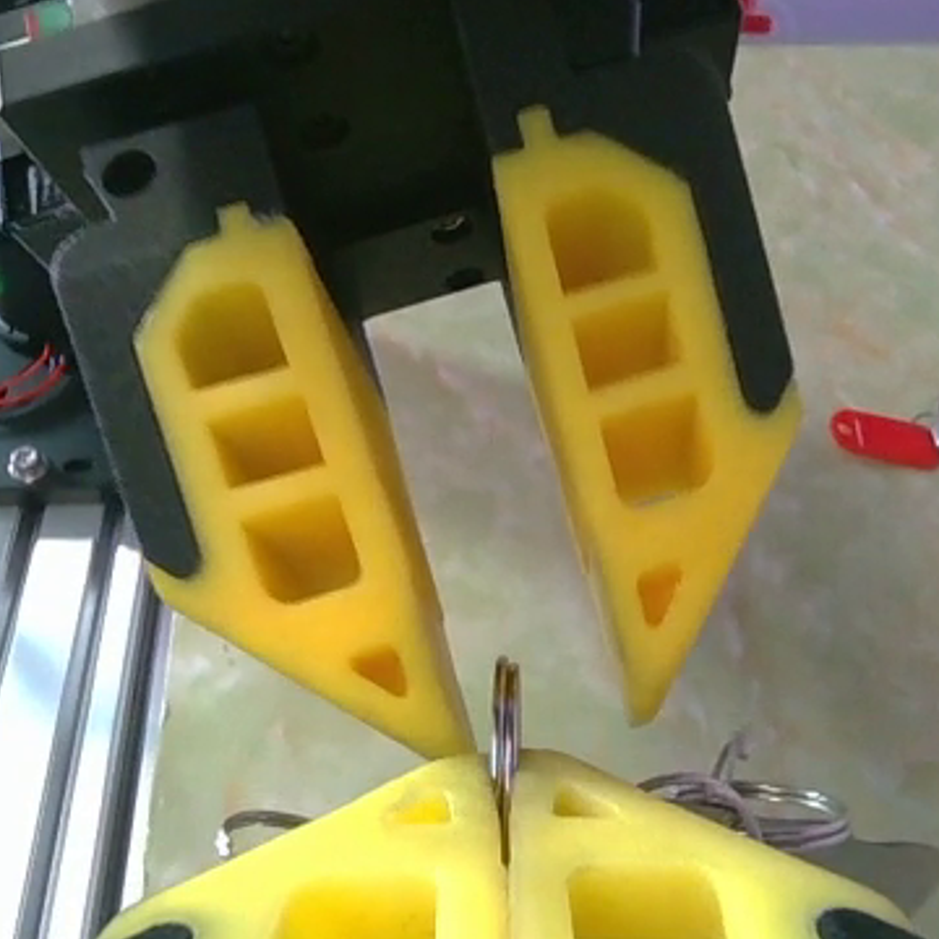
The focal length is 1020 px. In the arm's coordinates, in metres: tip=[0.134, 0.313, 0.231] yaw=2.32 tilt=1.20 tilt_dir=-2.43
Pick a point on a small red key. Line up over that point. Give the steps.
Small red key: at (885, 436)
Going straight down, the gripper lands: below the picture
Gap right in the picture ≈ 0.171 m
Gap up in the picture ≈ 0.231 m
Picture right, in the arm's axes = (cos(yaw), sin(yaw)) = (cos(2.32), sin(2.32)) = (-0.681, 0.732)
Picture up, in the arm's axes = (-sin(yaw), cos(yaw)) = (-0.732, -0.681)
Move = gap right × picture right + gap up × picture up = 0.171 × (-0.681, 0.732) + 0.231 × (-0.732, -0.681) = (-0.286, -0.032) m
Target = tip + move = (0.134, 0.313) + (-0.286, -0.032) = (-0.152, 0.281) m
Length of the move = √((-0.286)² + (-0.032)²) = 0.288 m
Already lined up (within 0.02 m)? 0.288 ≥ 0.02, so no
